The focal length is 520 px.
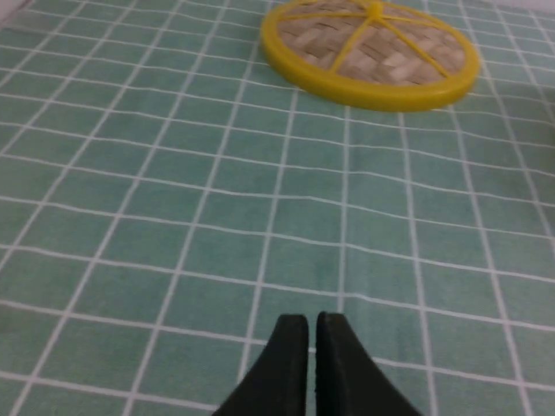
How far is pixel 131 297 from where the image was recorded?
28.9 cm

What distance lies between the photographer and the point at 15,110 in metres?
0.410

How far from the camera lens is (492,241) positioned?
348mm

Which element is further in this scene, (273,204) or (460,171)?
(460,171)

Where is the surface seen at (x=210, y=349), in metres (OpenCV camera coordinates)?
(-0.034, 0.073, 0.268)

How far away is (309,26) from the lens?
1.690ft

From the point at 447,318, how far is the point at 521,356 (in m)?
0.042

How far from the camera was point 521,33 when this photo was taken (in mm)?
626

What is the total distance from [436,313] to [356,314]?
1.88 inches

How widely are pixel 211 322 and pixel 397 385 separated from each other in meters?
0.102

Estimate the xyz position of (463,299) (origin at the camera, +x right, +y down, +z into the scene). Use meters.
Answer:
(0.111, 0.054, 0.309)

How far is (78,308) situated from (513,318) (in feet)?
0.802

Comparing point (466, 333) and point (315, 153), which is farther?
point (315, 153)

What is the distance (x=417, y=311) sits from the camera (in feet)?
0.978

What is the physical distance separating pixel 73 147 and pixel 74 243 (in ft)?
0.320

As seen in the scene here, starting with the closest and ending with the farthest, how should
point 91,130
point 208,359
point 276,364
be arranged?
point 276,364
point 208,359
point 91,130

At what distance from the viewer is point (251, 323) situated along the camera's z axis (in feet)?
0.926

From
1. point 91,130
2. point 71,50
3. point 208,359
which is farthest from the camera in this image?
point 71,50

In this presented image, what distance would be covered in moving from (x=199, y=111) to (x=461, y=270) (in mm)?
241

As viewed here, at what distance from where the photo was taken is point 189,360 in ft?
0.864

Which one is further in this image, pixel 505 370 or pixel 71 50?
pixel 71 50

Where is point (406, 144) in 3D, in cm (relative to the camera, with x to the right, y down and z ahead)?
(10.5, -5.2, 42.5)

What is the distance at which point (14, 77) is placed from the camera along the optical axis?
17.51 inches
